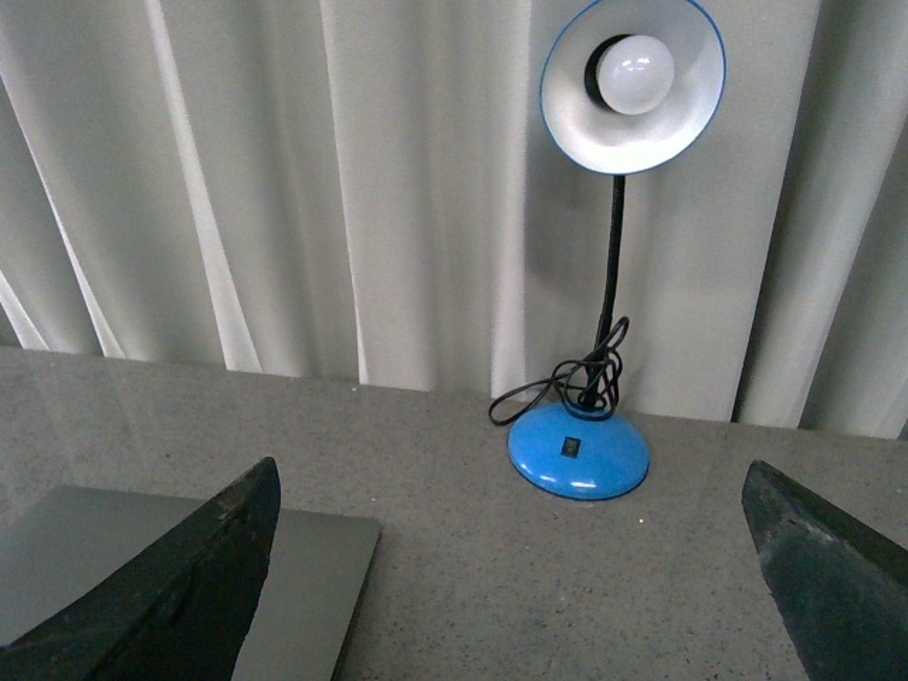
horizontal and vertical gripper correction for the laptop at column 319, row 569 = Left by 11 cm and down by 29 cm.
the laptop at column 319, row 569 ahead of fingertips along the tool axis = 21 cm.
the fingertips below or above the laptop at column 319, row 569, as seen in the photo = Above.
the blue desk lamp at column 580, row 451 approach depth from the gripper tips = 33 cm.
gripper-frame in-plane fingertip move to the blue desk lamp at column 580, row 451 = Right by 11 cm and down by 28 cm.
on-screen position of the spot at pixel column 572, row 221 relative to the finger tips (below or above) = Above.
